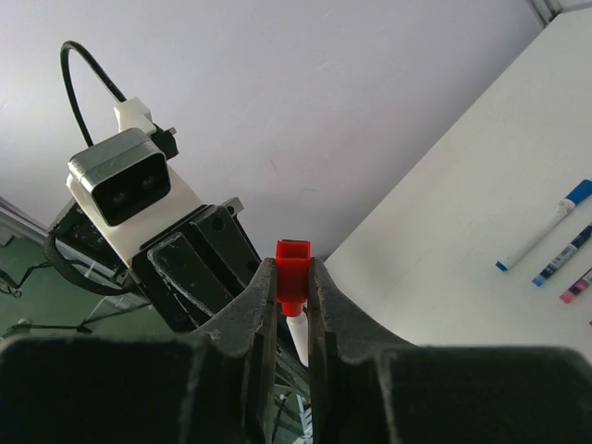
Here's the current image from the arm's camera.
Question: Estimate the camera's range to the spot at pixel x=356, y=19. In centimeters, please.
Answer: Looks like 69.7 centimeters.

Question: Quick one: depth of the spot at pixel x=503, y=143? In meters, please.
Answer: Looks like 0.590 meters.

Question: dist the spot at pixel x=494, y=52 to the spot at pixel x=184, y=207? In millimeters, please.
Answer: I'd say 808 millimeters.

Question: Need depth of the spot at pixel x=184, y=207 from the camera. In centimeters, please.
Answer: Maybe 22.2 centimeters.

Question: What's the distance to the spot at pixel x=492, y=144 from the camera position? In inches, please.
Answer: Looks like 24.0 inches.

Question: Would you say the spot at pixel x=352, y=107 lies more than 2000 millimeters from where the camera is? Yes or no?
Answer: No

